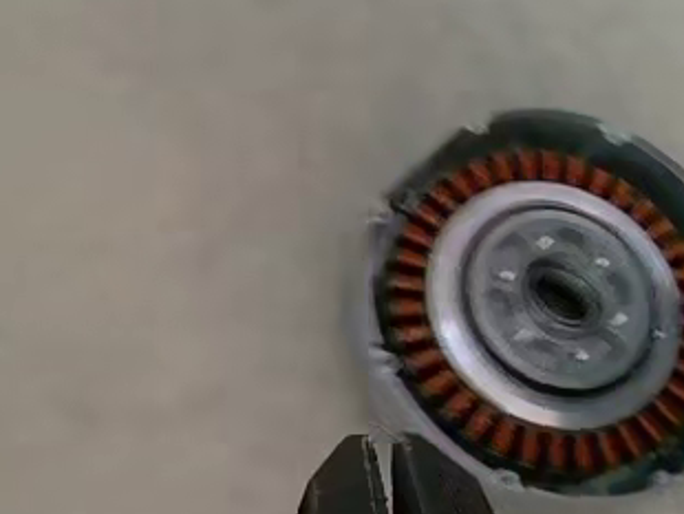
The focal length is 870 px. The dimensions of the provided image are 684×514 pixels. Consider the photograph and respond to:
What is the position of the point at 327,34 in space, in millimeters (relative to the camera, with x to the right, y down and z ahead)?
(-4, -57, 230)

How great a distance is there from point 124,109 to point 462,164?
8.0 centimetres

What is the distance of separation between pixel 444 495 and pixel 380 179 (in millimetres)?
137

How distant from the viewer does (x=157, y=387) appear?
179 millimetres

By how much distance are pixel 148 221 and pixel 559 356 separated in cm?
9.4

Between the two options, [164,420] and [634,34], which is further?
[634,34]

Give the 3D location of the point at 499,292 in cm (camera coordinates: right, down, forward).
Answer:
(3.3, 0.8, 18.3)

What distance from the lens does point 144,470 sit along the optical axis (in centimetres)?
17.0

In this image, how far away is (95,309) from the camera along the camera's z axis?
18.3 cm

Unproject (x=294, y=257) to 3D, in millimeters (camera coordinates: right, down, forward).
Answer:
(-11, 0, 199)

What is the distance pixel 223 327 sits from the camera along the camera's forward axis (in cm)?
18.8

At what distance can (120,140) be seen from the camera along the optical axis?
0.203 m

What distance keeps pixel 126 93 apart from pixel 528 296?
0.344 ft

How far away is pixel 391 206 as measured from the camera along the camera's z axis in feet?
0.621

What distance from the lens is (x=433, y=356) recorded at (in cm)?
17.7

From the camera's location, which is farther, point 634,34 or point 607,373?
point 634,34

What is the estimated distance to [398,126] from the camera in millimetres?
222

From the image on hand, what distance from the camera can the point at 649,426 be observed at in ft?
0.581

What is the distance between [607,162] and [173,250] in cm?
9.8
